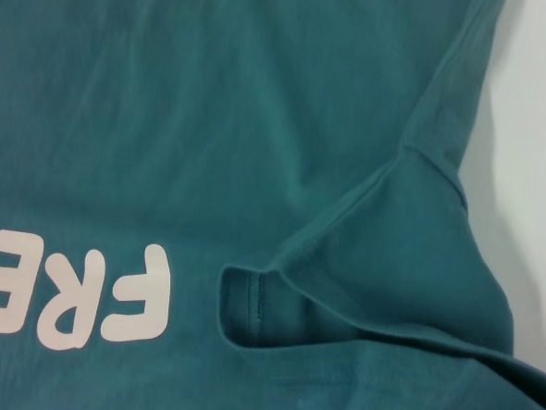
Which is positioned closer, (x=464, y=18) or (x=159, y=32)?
(x=464, y=18)

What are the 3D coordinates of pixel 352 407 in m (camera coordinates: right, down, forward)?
(0.033, 0.083, 0.231)

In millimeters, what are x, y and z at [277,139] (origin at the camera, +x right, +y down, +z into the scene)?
(2, -35, 295)

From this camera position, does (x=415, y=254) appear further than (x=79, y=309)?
No

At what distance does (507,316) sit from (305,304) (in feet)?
0.28

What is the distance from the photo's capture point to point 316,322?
25.7 cm

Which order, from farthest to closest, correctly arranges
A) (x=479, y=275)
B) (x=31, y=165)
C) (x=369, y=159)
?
(x=31, y=165) → (x=369, y=159) → (x=479, y=275)

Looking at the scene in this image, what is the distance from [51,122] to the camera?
34.1 centimetres

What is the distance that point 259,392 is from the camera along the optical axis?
0.25 meters

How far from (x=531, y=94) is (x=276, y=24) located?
14.3 centimetres

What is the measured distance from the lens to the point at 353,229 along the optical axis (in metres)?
0.26

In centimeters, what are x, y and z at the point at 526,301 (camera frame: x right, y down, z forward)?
(10.8, 4.1, 23.9)

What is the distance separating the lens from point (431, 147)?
0.881ft

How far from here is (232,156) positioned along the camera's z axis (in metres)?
0.30

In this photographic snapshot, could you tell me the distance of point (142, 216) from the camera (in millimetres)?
301

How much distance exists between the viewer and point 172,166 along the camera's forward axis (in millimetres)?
307

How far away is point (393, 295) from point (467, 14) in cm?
15.6

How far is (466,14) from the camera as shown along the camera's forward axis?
29.5 cm

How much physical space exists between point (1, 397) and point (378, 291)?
0.19 metres

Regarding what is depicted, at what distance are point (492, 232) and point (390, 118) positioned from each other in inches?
2.99

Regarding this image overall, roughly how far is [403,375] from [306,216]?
88mm

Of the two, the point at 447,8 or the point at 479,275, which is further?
the point at 447,8

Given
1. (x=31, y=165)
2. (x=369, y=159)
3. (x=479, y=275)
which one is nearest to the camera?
(x=479, y=275)
